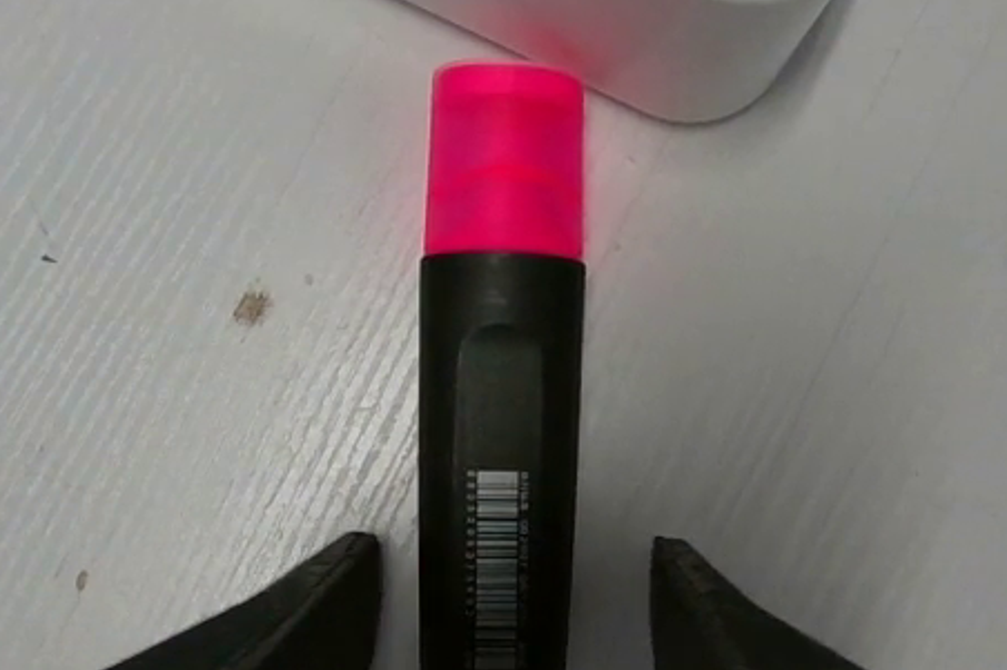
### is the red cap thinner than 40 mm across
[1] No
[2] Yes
2

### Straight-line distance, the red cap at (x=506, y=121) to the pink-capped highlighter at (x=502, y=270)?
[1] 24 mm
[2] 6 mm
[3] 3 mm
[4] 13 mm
1

